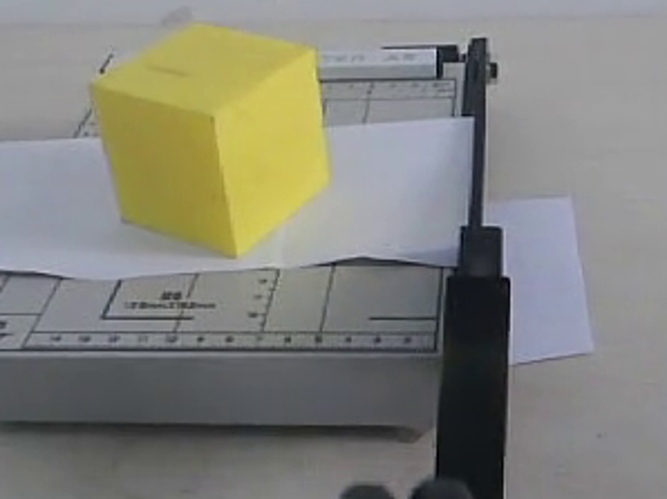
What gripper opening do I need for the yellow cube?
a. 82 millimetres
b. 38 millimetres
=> a
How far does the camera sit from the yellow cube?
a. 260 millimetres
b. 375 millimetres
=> b
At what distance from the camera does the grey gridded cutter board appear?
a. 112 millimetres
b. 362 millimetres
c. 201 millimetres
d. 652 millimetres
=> b
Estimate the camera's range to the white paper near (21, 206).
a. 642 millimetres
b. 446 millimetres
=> b
